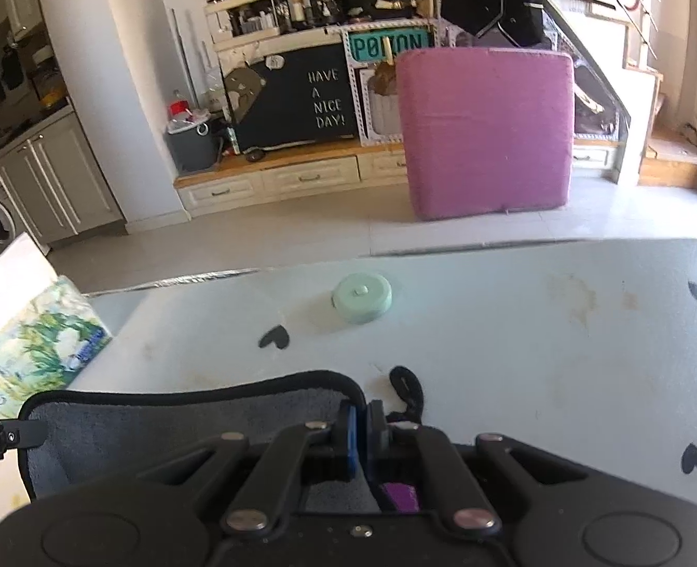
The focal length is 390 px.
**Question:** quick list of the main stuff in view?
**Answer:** Gripper, round green lid-like object, grey item with black trim, floral box-like item, pink cushion, black letter board, drawers, grey bin

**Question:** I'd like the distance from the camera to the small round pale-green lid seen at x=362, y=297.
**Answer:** approximately 1.0 ft

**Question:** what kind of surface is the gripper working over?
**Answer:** A pale, lightly stained surface with dark heart shapes on it.

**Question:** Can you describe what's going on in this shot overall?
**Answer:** A black gripper is at the bottom of the frame, over a pale surface with dark heart shapes on it. A round pale-green object sits on the surface, next to a dark grey item with black edging and a floral-patterned item at the left. Behind it is a tiled room with a pink block-shaped cushion, a black board with writing and white drawers.

